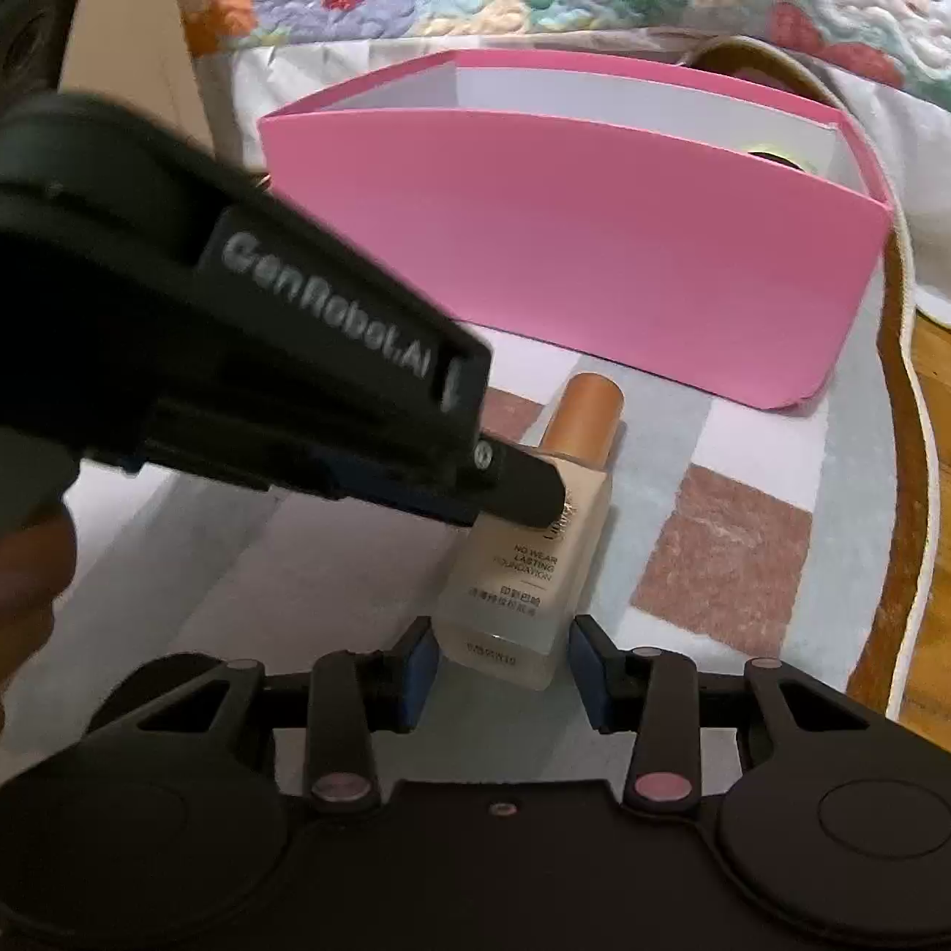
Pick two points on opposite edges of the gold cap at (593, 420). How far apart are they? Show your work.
Actual size ≈ 2.2 cm
Edges: (557, 408), (617, 428)
Size in pixels = √((617 - 557)² + (428 - 408)²) = 63 px
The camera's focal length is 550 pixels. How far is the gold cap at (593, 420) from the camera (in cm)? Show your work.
Depth = focal length · actual size / size in pixels = 550 · 2.2 / 63 = 19.2 cm
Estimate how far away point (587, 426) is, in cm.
17.8
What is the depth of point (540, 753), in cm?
14.9
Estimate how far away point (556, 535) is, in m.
0.14
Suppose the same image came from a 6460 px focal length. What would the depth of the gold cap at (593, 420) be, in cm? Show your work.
Depth = focal length · actual size / size in pixels = 6460 · 2.2 / 63 = 225.6 cm
